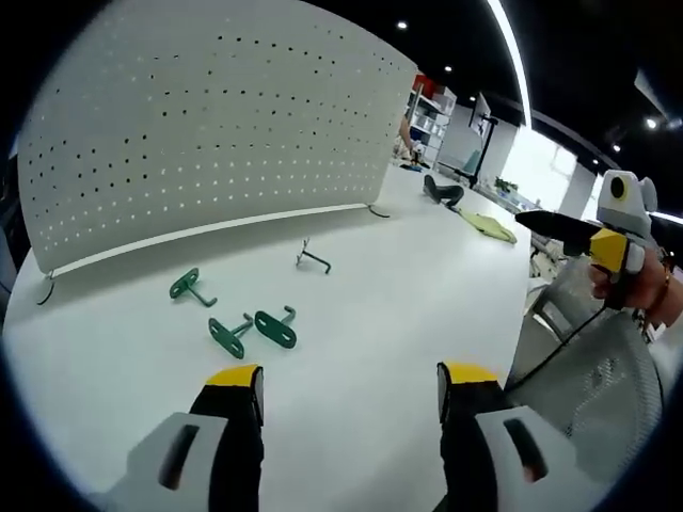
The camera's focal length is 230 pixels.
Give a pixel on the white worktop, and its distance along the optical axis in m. column 416, row 299, 0.29 meters
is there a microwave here no
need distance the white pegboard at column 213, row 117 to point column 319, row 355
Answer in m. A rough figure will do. roughly 0.30 meters
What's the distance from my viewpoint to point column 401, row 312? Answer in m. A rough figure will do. roughly 0.26 meters
